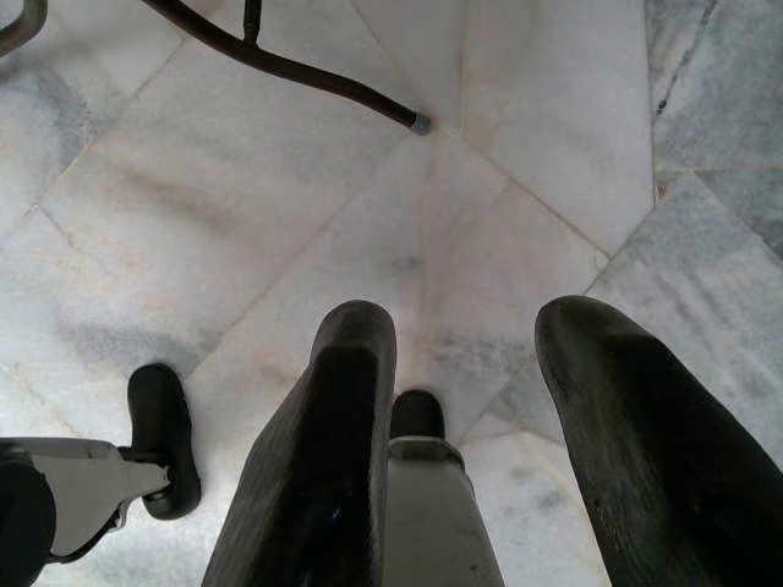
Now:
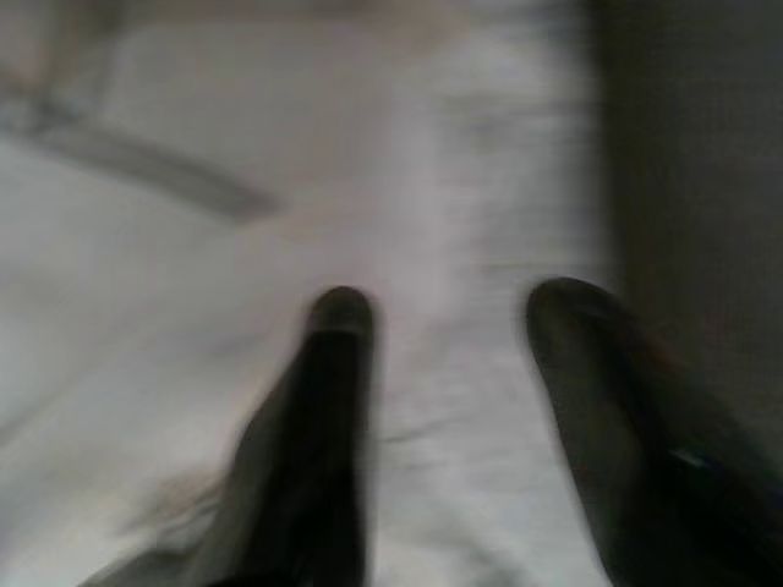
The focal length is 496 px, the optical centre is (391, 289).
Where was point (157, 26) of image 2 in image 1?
out of view
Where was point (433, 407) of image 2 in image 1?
hidden
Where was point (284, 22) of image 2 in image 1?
out of view
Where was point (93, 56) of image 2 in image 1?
out of view
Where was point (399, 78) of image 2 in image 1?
out of view
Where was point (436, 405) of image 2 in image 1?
hidden
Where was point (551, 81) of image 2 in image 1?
out of view
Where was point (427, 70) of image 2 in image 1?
out of view
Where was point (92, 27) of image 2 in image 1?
out of view
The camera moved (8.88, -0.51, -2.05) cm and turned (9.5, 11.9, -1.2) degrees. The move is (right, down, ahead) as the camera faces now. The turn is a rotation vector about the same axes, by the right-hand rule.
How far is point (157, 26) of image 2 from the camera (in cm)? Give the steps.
Same point in image 1: out of view, so can't triangulate
Depth ≈ 82.2 cm
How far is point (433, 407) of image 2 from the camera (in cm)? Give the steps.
Same point in image 1: hidden, so can't triangulate
Depth ≈ 68.0 cm
